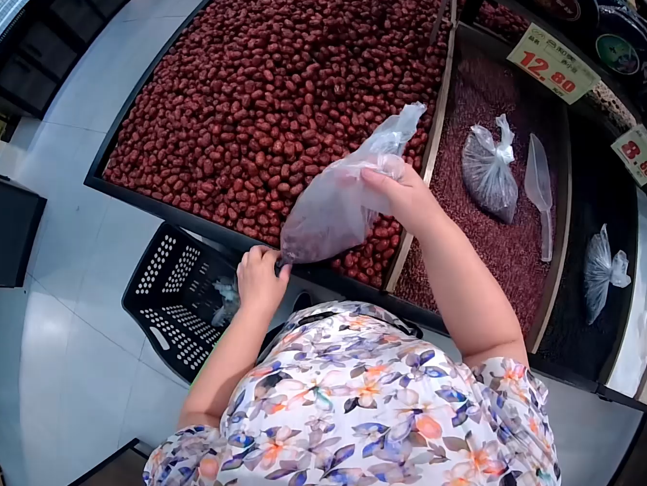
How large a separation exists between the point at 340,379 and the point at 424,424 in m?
0.100

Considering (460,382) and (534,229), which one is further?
(534,229)

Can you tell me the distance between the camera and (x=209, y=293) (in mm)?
1316

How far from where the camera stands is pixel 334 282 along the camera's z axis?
1.836 feet

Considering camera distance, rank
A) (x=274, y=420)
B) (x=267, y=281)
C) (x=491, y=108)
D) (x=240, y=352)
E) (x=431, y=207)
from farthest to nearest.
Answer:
(x=491, y=108) → (x=267, y=281) → (x=240, y=352) → (x=431, y=207) → (x=274, y=420)

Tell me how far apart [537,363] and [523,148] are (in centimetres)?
52.1

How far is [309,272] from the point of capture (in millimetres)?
550

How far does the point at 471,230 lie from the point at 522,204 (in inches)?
7.24

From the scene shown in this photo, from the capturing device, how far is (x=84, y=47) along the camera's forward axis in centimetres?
197.4

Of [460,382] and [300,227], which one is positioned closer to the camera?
[460,382]

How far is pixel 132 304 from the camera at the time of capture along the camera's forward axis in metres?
0.941

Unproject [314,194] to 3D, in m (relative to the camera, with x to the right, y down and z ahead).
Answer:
(-0.012, -0.063, 0.386)

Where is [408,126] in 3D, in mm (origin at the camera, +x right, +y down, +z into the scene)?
(99, -132, 310)

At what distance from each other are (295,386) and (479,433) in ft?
0.591

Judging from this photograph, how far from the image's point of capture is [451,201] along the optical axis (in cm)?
57.4

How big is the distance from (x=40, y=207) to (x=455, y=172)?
2.725 m

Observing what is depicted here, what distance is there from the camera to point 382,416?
226 millimetres

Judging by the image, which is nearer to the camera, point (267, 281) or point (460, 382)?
point (460, 382)

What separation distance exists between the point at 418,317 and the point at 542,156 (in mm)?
515

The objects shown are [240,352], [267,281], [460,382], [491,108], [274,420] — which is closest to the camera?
[274,420]

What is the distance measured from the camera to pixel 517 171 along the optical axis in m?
0.599

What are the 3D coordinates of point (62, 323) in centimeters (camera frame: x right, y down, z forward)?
(-187.2, 56.2, 145.9)

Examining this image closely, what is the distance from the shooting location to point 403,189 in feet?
1.010
